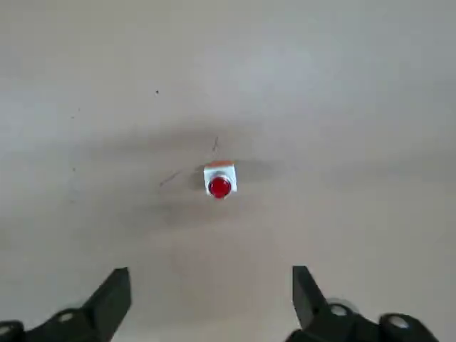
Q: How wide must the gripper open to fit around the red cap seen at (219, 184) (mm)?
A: 24
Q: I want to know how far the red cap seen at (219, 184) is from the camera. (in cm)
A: 30.1
